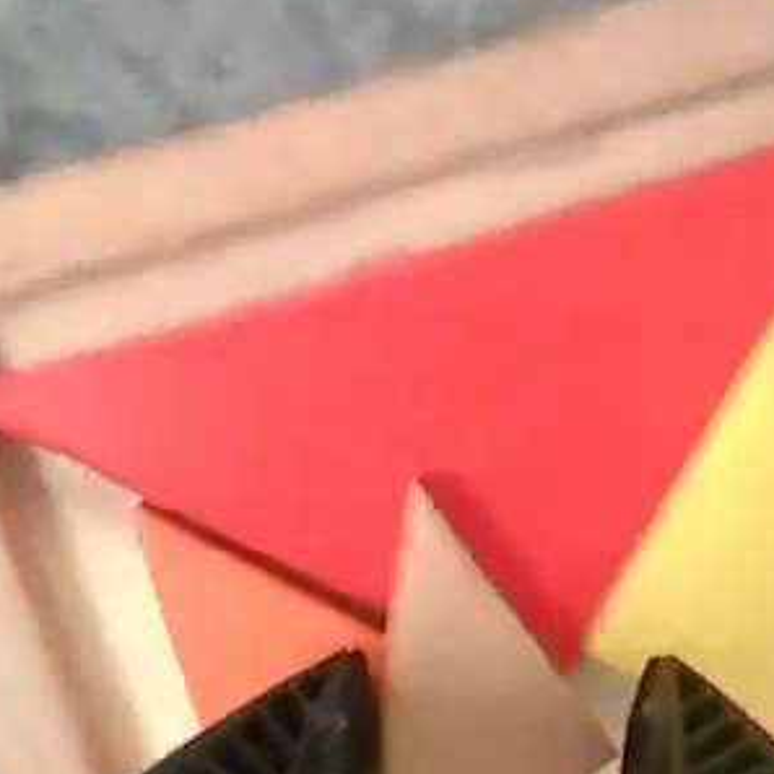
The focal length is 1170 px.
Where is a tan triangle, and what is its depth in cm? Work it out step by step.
Location: (489, 736)
Edges: (384, 702), (598, 728)
Size in pixels = sqrt((598 - 384)^2 + (728 - 702)^2) = 216 px
Actual size: about 2.3 cm
Depth = focal length * actual size / size in pixels = 1170 * 2.3 / 216 = 12.5 cm
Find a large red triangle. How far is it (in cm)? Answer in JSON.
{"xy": [533, 367], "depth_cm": 12.2}
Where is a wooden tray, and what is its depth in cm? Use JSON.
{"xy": [170, 235], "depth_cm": 11.7}
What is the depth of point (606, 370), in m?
0.123
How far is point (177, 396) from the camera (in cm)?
11.8
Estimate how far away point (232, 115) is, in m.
0.118
